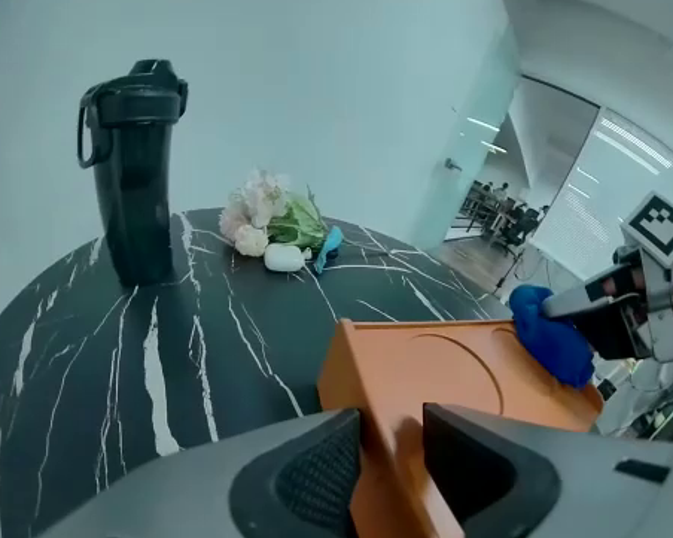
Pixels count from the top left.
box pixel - (457, 371)
